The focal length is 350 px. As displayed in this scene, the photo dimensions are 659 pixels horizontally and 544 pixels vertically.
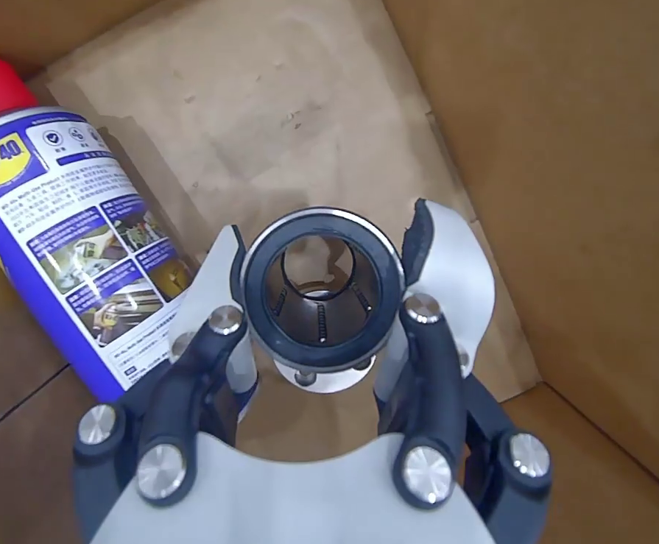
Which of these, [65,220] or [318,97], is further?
[318,97]

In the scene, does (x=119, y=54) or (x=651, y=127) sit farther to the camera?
(x=119, y=54)

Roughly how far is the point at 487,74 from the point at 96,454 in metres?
0.162

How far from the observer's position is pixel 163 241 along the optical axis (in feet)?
0.519

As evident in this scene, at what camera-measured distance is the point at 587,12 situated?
76 millimetres

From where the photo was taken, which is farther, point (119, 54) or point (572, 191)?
point (119, 54)

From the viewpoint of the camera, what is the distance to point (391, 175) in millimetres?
189

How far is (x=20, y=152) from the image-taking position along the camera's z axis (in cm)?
11.8

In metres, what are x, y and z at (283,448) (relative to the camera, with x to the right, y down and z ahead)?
(-0.030, 0.110, 0.228)

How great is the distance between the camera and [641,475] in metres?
0.151

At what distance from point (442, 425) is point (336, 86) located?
0.547ft

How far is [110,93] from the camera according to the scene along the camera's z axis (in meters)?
0.166

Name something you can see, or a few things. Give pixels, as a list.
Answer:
- bearing (323,326)
- silver flange (329,380)

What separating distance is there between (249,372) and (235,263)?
0.032 meters

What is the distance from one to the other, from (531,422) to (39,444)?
239 mm

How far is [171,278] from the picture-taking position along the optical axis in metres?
0.153

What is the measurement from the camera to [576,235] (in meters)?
0.126

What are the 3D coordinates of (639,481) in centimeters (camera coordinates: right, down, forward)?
(12.9, 8.8, 15.0)
